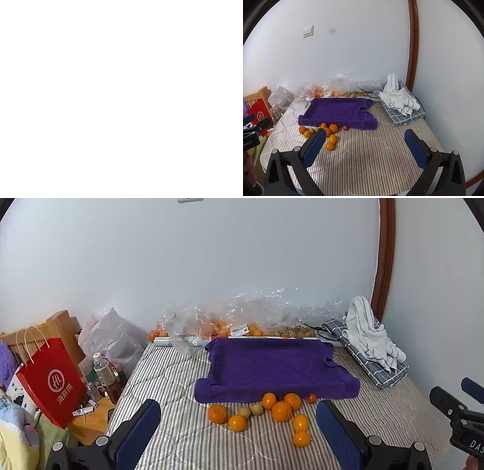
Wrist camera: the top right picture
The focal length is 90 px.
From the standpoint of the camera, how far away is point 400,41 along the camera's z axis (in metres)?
0.562

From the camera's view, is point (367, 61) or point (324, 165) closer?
point (324, 165)

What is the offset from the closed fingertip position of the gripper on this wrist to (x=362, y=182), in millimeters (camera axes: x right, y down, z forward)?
(-10, 212, 82)

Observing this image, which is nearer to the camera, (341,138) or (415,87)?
(341,138)

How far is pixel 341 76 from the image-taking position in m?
0.619

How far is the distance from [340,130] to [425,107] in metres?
0.559

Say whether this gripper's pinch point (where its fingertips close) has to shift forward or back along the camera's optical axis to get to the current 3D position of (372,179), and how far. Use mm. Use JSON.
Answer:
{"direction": "forward", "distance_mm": 90}

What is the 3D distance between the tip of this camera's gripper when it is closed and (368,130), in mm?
292

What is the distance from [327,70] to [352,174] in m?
0.663

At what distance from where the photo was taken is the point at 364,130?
0.406 m

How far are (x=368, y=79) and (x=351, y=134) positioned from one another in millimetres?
363

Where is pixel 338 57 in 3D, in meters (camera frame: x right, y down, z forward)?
(-0.194, -0.317, 0.591)

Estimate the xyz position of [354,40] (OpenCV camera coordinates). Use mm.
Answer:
(-78, -427, 538)

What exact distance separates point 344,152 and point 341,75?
494mm

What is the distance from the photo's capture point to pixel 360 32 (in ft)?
1.663

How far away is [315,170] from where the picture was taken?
223 millimetres

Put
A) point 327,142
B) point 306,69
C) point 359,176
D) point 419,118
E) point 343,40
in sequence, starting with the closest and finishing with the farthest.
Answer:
1. point 359,176
2. point 327,142
3. point 419,118
4. point 343,40
5. point 306,69

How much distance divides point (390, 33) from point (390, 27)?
0.050m

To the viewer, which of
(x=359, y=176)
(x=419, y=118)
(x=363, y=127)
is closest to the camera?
(x=359, y=176)

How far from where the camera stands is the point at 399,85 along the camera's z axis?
1.941ft

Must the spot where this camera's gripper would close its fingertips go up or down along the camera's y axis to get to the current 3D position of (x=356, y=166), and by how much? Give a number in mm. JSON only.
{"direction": "down", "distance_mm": 180}

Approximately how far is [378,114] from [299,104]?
555mm

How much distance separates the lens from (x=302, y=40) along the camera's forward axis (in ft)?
1.521

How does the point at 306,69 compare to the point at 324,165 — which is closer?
the point at 324,165

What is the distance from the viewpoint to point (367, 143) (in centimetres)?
34.8

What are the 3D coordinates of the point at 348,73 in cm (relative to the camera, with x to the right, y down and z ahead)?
(-11.3, -19.3, 59.7)

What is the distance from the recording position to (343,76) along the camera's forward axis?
2.028 ft
